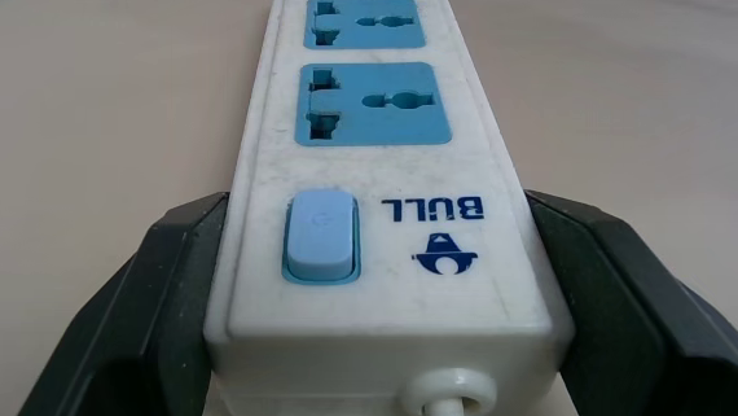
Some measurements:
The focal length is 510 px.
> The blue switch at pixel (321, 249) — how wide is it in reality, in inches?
about 0.5 inches
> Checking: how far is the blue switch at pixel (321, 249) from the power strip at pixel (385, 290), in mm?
about 12 millimeters
